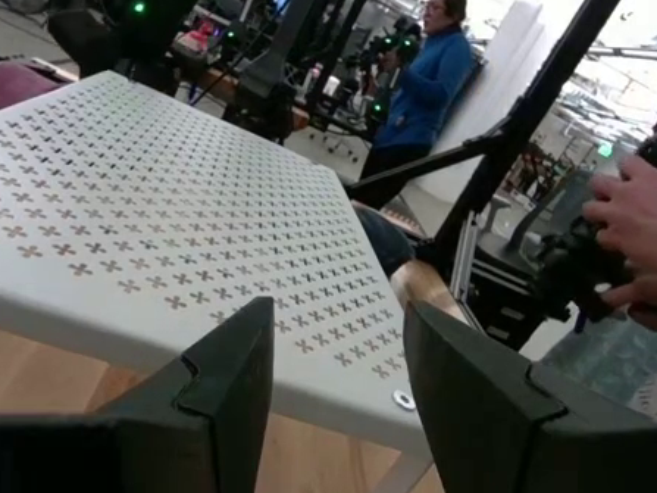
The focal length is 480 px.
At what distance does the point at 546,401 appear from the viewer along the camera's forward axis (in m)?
0.064

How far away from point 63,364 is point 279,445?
0.466 feet

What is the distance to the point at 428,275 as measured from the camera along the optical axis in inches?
32.22

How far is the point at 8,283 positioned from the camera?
13.3 centimetres

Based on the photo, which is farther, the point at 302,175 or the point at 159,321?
the point at 302,175

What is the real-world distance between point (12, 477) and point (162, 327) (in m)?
0.118

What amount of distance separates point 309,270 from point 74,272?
0.105 metres

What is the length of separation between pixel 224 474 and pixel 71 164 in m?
0.185

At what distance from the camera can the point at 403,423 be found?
0.556 ft

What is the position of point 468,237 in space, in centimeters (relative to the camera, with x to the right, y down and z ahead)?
(25.0, -1.6, 87.7)

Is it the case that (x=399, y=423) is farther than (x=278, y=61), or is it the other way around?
(x=278, y=61)

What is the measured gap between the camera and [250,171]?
301mm

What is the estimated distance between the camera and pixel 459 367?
8.0 centimetres

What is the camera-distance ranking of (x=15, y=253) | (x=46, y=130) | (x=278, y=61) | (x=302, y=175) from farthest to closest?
1. (x=278, y=61)
2. (x=302, y=175)
3. (x=46, y=130)
4. (x=15, y=253)

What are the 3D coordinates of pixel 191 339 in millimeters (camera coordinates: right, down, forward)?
(-43, 29, 148)

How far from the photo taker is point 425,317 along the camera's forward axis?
96 mm

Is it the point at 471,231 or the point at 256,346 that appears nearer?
the point at 256,346

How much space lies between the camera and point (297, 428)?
1.054 ft

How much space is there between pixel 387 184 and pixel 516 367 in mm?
793

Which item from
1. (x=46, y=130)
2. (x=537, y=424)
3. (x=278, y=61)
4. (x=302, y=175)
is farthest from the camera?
(x=278, y=61)

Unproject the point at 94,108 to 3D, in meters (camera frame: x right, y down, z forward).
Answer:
(-0.138, -0.081, 0.271)

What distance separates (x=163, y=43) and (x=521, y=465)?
55.6 cm

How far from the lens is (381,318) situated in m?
0.214
